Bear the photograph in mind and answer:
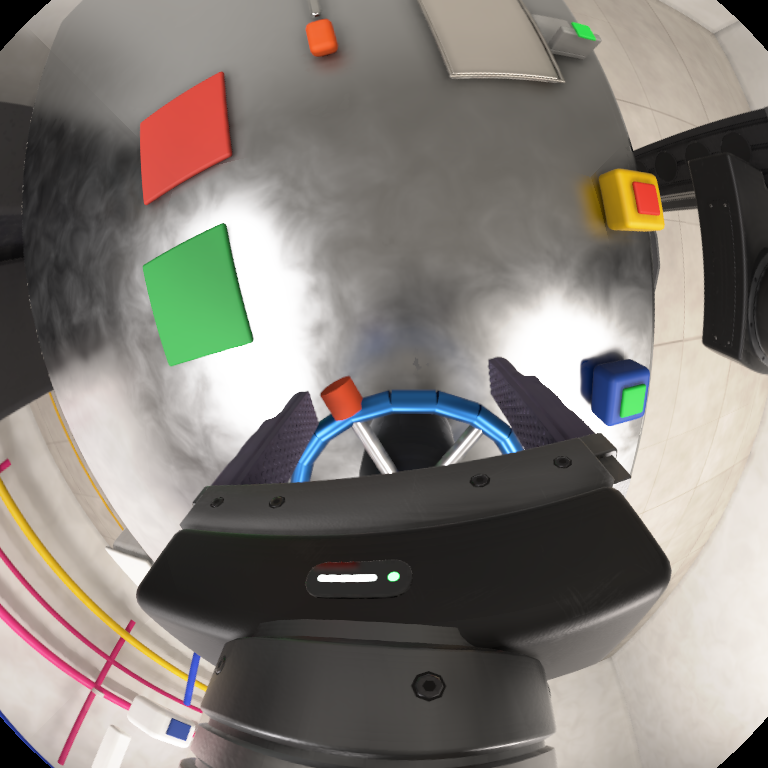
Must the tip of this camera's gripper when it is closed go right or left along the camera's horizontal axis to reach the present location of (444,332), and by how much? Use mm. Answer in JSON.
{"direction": "right", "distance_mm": 47}

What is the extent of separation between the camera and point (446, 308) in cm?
27.1

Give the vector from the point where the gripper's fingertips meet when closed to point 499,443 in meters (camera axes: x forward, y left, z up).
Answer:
(0.013, -0.070, -0.036)

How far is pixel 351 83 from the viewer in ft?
0.63

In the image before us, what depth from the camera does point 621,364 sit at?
257mm

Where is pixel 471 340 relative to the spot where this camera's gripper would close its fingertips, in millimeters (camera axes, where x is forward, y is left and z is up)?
(95, -73, 47)

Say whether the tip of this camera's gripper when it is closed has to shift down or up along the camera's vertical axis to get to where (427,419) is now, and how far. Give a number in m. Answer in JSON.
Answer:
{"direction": "down", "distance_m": 0.027}

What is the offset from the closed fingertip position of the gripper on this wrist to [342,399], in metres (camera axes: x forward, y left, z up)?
(0.003, 0.035, -0.004)

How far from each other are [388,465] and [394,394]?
0.06 m

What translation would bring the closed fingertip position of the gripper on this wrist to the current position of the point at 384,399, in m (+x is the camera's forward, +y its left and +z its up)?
(0.007, 0.009, -0.004)

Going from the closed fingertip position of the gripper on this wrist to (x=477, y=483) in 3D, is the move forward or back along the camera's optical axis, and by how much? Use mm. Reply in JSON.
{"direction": "back", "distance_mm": 122}

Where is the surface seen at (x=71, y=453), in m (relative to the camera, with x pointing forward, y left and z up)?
(1.653, 2.782, -0.619)

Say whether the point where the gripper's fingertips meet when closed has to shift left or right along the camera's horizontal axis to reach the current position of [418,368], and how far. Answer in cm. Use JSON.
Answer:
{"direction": "right", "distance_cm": 2.4}

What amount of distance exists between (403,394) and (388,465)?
56 millimetres

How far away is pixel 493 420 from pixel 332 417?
10.7 cm

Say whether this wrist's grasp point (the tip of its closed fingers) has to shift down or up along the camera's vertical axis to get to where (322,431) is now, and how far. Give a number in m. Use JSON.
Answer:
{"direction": "down", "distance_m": 0.027}

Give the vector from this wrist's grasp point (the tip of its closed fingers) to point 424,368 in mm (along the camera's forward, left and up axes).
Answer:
(108, -30, 20)

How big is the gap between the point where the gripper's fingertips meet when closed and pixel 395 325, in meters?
0.11

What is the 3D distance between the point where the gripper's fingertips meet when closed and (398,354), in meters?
0.11

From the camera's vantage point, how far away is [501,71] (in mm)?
167
